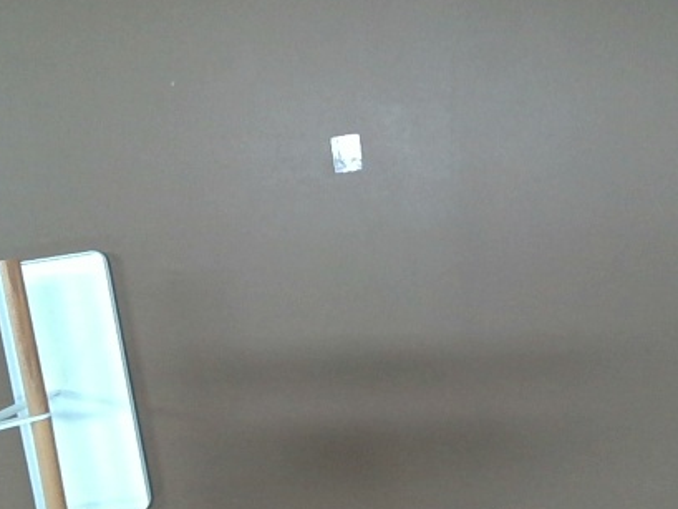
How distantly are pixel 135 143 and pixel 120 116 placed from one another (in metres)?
0.026

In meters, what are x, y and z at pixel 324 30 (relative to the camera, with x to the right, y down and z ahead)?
(-0.012, -0.186, 0.545)

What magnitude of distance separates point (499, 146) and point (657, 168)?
131mm

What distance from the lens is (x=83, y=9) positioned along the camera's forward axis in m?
0.561

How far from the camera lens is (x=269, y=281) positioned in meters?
0.559

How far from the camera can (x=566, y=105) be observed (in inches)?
20.96

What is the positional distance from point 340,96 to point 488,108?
123mm

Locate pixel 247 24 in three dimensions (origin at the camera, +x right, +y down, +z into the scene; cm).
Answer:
(-7.6, -19.3, 55.0)

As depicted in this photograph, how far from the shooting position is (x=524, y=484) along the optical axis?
549 mm

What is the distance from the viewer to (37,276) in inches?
22.46

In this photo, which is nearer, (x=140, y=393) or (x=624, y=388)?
(x=624, y=388)

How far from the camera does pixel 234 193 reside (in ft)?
1.831

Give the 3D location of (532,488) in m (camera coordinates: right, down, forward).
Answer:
(0.170, 0.205, 0.548)

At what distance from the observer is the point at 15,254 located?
57.7 centimetres

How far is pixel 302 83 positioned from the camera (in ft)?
1.801

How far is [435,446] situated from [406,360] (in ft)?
0.265

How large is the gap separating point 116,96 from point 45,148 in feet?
0.258

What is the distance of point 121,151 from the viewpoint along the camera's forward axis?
22.22 inches

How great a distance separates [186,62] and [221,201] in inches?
4.76
